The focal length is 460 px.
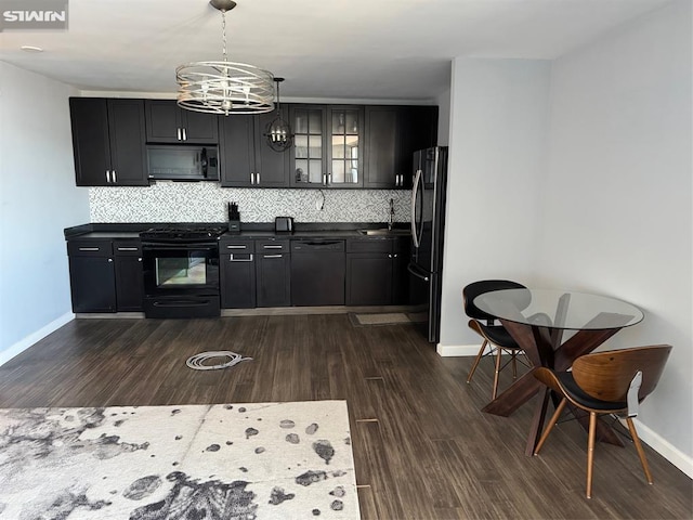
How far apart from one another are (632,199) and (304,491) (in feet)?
8.28

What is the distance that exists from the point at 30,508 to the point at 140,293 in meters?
3.13

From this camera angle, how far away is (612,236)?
3.01 metres

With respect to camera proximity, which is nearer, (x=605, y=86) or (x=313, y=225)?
(x=605, y=86)

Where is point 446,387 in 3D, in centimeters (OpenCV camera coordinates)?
(74, 94, 342)

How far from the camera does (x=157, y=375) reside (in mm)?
3609

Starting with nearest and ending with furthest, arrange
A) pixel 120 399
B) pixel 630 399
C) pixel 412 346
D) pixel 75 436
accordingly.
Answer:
1. pixel 630 399
2. pixel 75 436
3. pixel 120 399
4. pixel 412 346

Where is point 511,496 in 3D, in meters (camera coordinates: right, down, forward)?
(0.80, 1.14, 2.23)

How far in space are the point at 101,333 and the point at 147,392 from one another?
1.68 meters

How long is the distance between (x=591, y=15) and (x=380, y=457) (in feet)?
9.30

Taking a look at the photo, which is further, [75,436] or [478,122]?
[478,122]

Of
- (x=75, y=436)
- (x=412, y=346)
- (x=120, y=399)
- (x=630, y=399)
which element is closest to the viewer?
(x=630, y=399)

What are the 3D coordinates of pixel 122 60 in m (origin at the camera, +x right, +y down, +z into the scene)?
(-1.83, -1.63, 3.78)

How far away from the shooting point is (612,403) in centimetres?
223

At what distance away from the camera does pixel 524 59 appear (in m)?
3.72

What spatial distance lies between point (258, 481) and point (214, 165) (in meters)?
3.85

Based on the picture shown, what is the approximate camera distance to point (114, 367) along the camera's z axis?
148 inches

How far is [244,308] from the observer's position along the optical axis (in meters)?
5.19

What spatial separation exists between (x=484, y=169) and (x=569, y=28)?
116cm

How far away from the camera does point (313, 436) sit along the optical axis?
2730mm

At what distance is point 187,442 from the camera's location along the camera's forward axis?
266 centimetres

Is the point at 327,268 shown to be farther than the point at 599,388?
Yes

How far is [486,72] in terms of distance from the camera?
372 centimetres
